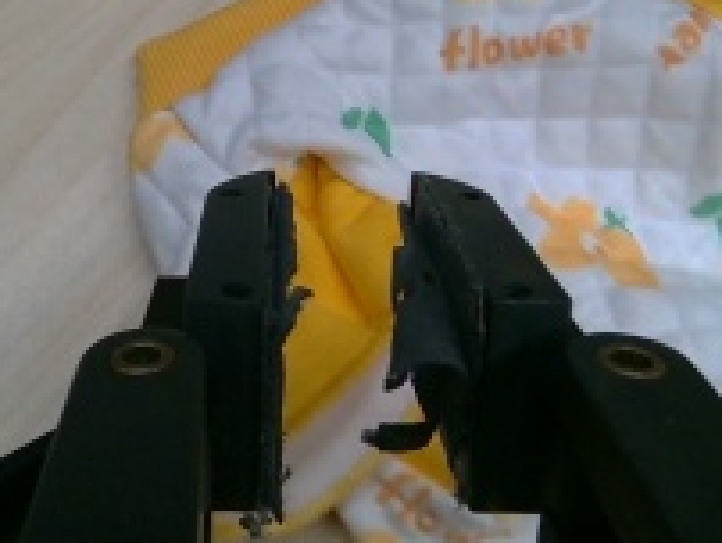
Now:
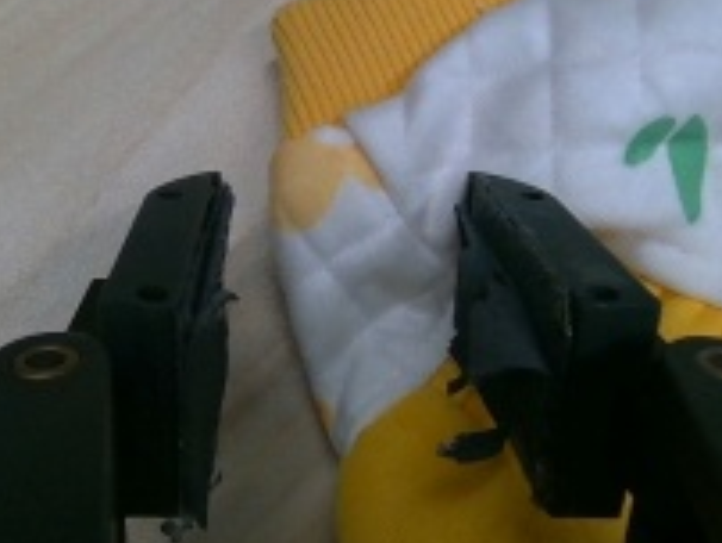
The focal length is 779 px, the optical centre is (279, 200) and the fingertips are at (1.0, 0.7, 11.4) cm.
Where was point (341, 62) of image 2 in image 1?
[172, 73]
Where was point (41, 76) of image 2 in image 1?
out of view
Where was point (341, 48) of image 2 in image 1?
[172, 64]
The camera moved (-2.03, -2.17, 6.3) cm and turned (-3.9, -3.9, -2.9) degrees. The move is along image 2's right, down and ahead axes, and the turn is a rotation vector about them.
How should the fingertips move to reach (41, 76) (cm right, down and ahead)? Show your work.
Match in image 1: out of view, so can't triangulate
Depth by eye ~ 12.7 cm
Right of the camera = (x - centre x) * depth / focal length = (41 - 279) * 12.7 / 779 = -3.9 cm
Down from the camera = (y - centre y) * depth / focal length = (76 - 200) * 12.7 / 779 = -2.0 cm
Offset = (right, down, depth) - fingertips = (-3.9, -2.0, 12.7) - (1.0, 0.7, 11.4) = (-4.9, -2.7, 1.3) cm
Would the fingertips close on that exact spot? no
